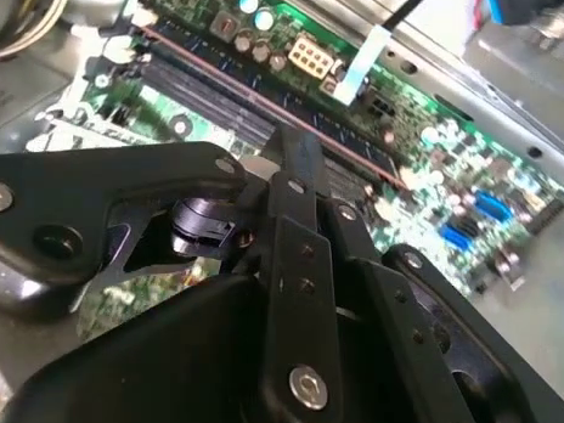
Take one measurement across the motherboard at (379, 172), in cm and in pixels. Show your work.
Actual span ≈ 23.7 cm
Edge pixels: (127, 38), (523, 249)
Apparent span = sqrt((523 - 127)^2 + (249 - 38)^2) = 449 px
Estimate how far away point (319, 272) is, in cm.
8.7
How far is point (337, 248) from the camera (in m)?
0.108
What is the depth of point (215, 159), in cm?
11.5
